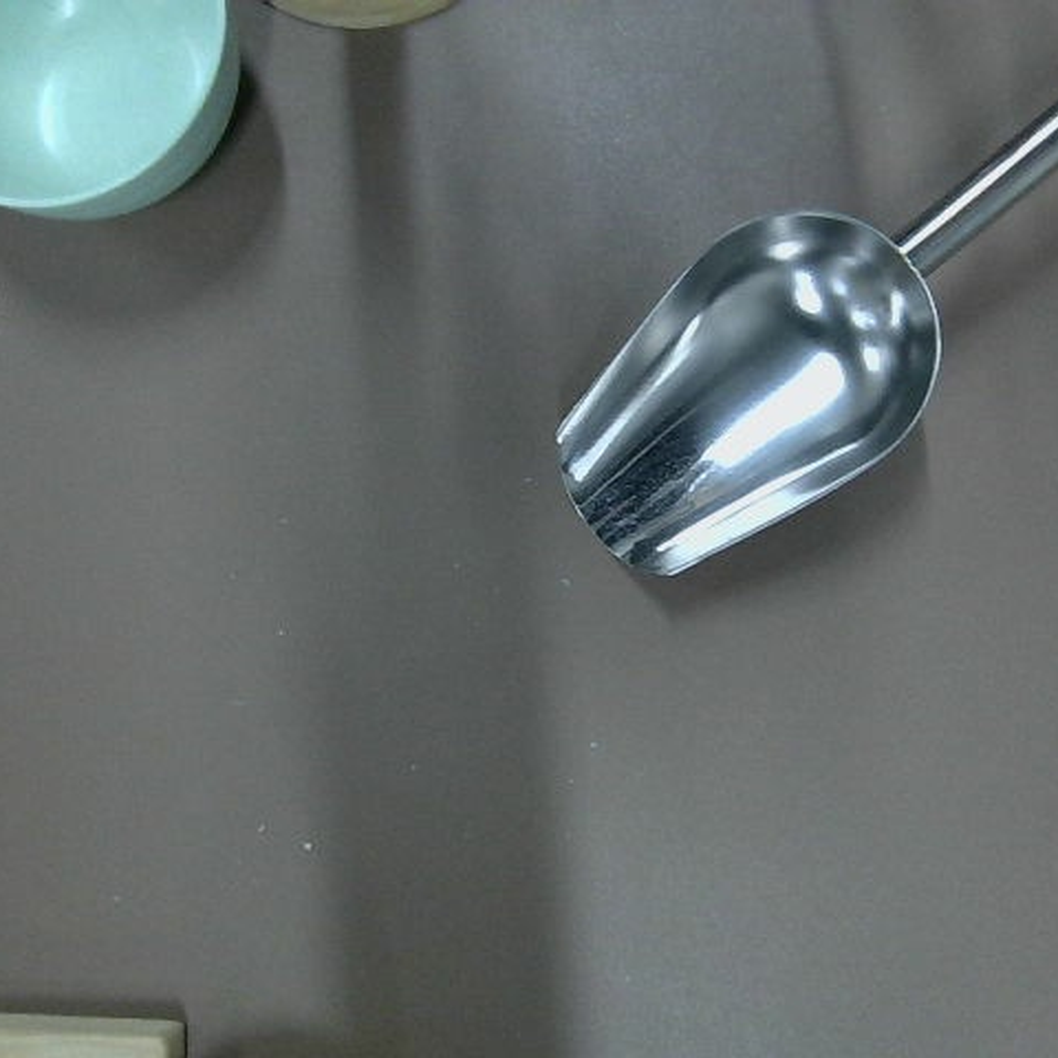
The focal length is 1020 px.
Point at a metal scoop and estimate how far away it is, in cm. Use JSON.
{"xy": [779, 369], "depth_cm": 36.5}
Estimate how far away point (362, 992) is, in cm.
38.6
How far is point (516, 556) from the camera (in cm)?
39.7
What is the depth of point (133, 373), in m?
0.42
